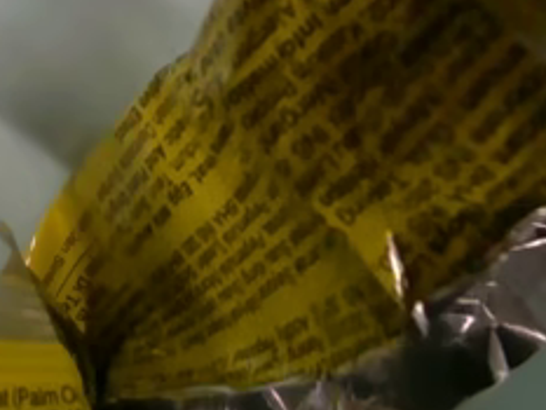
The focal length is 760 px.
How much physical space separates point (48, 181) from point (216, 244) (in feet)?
0.10

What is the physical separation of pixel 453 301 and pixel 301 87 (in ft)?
0.07

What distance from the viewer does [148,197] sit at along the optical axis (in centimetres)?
7.5

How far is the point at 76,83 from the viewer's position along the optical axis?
88 mm

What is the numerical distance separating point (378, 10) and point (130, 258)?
0.04 meters

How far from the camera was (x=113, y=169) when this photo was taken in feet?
0.26

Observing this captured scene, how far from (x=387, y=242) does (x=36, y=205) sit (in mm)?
45

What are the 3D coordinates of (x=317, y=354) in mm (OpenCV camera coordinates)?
(3, 12, 66)

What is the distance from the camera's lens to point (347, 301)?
0.213ft

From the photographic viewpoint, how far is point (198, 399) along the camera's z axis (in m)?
0.07

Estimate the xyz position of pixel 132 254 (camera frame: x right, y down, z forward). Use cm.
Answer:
(-1.4, 0.5, 7.7)

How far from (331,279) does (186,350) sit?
0.02 m

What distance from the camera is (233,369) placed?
0.07 metres

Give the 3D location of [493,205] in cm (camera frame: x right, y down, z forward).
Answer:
(1.5, 0.0, 6.0)

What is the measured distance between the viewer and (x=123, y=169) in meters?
0.08

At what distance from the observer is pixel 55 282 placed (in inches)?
3.38

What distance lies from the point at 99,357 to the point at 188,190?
22 mm

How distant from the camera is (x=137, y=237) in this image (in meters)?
0.08
